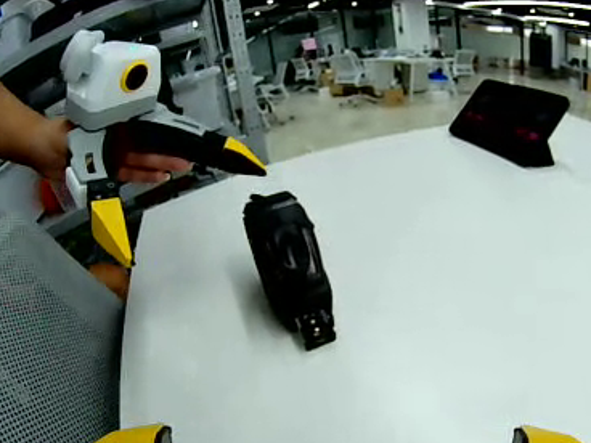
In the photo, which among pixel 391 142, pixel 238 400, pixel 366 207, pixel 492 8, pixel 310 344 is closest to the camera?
pixel 238 400

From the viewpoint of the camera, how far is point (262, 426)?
0.18 metres

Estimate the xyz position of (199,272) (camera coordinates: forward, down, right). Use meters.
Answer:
(0.340, 0.050, -0.100)

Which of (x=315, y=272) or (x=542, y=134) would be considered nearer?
(x=315, y=272)

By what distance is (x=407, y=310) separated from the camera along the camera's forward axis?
23.7 cm

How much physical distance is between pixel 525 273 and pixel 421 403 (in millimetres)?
159

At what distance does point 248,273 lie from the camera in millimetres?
319

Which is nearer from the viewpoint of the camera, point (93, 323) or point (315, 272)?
point (315, 272)

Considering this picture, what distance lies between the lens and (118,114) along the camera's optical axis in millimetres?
246

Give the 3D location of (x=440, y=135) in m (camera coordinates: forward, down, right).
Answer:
(0.603, -0.173, 0.275)

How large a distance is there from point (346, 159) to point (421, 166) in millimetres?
126

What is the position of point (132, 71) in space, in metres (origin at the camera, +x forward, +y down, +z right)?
(0.227, -0.119, -0.130)

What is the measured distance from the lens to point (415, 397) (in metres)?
0.17

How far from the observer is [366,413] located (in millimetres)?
171

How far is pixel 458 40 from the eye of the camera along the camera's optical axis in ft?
15.87

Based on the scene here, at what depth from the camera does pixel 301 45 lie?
17.798 feet

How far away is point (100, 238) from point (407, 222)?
0.29 m

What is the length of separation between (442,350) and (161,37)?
2134mm

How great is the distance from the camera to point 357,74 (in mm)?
4756

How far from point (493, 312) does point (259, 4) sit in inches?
253.52

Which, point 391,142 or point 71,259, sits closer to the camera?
point 71,259

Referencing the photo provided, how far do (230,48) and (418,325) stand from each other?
0.90 meters

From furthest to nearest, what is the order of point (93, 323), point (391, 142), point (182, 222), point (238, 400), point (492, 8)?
point (492, 8) > point (391, 142) > point (182, 222) > point (93, 323) > point (238, 400)
